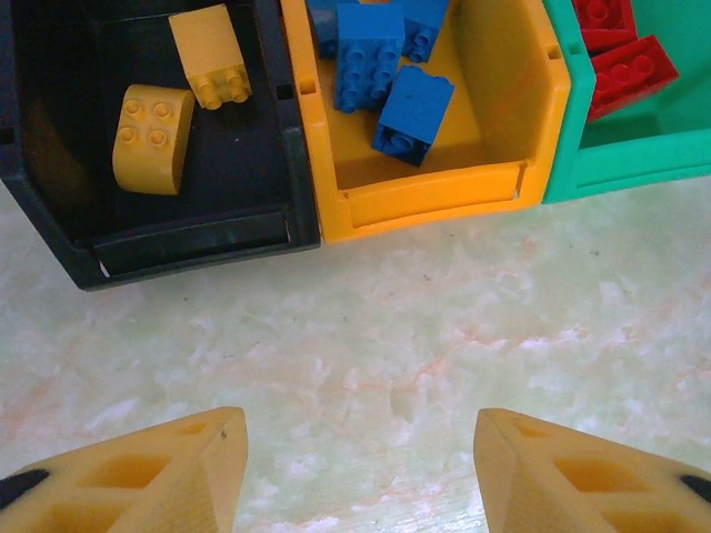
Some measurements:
Measured directly from the gripper's fingertips, is the black bin seen at (72, 54) more than 500 millimetres away?
No.
are the fingers sitting to the left of the small red plastic lego brick seen at (638, 69)?
Yes.
Which horizontal direction in the frame leads the orange bin seen at (398, 193) to the small red plastic lego brick seen at (638, 69)?
Right.
Picture-wise, is the black bin seen at (72, 54) up or down from the orange bin seen at (398, 193)?
Up.
Tell me whether the orange bin seen at (398, 193) needs to go down or up in the image to reach the small red plastic lego brick seen at (638, 69).
Up.
Is a 59 millimetres forward movement of the gripper going to overshoot the orange bin seen at (398, 193) with the fingertips?
No.
